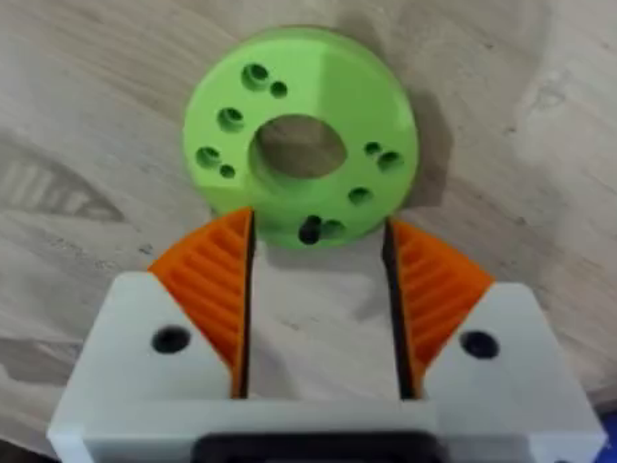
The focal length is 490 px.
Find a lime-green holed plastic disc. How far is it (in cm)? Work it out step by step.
Pixel: (300, 72)
Endpoints: (226, 55), (377, 223)
Apparent size = √((377 − 226)² + (223 − 55)²) = 226 px
Real size ≈ 9.0 cm
Depth = focal length × real size ÷ apparent size = 490 × 9.0 ÷ 226 = 19.5 cm
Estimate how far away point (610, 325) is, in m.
0.241
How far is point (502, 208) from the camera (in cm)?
20.9
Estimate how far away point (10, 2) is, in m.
0.179
